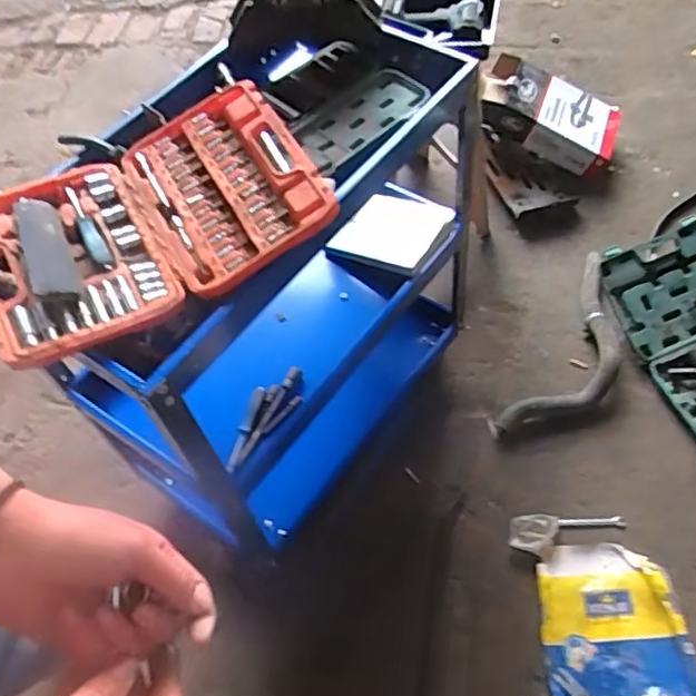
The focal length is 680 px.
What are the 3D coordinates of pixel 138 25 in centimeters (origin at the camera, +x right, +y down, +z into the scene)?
(-70.9, -110.0, 238.6)

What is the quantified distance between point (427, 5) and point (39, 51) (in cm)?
154.7

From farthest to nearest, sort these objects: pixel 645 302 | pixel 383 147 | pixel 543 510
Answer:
pixel 645 302 > pixel 543 510 > pixel 383 147

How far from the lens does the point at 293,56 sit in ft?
3.781

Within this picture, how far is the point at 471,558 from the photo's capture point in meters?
1.251

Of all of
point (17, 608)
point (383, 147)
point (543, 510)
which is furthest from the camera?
point (543, 510)

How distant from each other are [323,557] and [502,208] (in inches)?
38.14

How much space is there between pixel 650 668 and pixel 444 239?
811mm

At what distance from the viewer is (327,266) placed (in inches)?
49.36

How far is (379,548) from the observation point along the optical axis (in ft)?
4.238

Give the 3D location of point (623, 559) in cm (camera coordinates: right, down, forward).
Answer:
(50.3, 38.7, 119.6)

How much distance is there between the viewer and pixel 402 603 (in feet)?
4.044

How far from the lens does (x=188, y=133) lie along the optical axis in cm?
85.8

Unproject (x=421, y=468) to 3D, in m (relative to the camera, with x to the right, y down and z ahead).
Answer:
(0.150, 0.244, 1.360)

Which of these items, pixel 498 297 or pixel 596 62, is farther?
pixel 596 62

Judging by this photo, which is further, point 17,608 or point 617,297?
point 617,297

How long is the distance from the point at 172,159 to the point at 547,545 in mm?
916

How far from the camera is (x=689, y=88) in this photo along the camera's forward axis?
1.960 metres

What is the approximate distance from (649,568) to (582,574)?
12.0 centimetres

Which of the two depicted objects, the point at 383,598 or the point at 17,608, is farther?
the point at 383,598

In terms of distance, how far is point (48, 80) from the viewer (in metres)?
2.268

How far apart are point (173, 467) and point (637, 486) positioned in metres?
0.872

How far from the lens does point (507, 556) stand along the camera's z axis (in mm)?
1235
